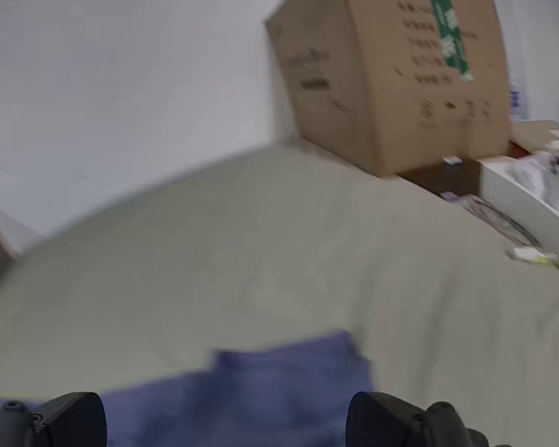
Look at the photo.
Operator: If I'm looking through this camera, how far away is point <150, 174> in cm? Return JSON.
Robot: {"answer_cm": 103.3}
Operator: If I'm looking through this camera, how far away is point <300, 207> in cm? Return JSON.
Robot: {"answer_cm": 54.9}
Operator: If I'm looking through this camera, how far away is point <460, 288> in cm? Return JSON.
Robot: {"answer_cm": 29.1}
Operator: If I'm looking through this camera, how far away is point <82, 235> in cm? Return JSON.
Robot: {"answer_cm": 79.8}
